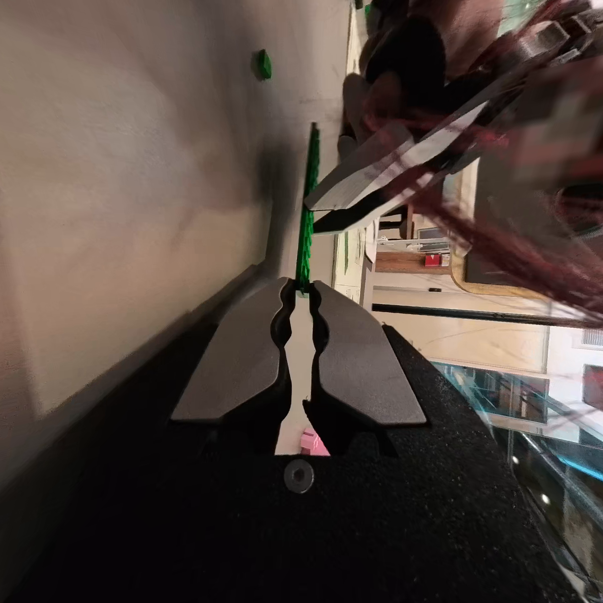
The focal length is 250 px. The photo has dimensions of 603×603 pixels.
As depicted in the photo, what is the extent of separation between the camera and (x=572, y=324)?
4.039 ft

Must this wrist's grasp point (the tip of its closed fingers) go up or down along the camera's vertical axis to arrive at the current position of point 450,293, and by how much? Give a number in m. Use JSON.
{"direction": "up", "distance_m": 0.103}

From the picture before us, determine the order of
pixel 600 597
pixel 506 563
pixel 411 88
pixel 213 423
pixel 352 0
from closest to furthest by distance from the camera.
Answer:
pixel 506 563 → pixel 213 423 → pixel 411 88 → pixel 352 0 → pixel 600 597

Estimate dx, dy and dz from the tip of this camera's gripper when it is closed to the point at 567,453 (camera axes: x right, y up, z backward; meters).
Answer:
(3.030, -1.738, -2.737)

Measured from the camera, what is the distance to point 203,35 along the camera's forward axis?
3.68 inches

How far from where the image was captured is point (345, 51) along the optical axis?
0.857 ft

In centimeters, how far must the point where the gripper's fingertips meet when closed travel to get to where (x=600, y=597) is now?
460.1

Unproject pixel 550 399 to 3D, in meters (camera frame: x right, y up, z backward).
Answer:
(2.898, -1.144, -2.949)

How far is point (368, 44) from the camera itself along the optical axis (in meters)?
0.150

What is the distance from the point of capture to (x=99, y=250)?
6.8cm

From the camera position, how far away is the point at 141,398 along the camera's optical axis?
2.67 inches

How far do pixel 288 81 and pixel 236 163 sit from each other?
0.274ft

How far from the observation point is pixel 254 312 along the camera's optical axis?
0.100m

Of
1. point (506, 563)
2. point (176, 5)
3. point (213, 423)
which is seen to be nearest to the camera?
point (506, 563)

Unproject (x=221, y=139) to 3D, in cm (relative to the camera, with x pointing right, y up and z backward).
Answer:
(-3.4, 6.8, -10.7)

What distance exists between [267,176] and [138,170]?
0.079 m

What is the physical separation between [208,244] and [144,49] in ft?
0.195

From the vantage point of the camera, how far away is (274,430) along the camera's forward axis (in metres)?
0.161

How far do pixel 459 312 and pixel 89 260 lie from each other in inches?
65.00

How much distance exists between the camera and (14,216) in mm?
53

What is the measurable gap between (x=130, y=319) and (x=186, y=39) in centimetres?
9.7

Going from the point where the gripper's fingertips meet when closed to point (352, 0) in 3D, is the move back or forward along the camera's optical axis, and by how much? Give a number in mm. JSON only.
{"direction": "forward", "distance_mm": 123}

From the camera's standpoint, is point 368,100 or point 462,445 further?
point 368,100

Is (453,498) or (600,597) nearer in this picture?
(453,498)

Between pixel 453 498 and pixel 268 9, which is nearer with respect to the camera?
pixel 453 498

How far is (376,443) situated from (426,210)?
8.2 centimetres

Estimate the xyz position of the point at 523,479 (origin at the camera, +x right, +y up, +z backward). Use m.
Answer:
(3.356, -2.690, -3.832)
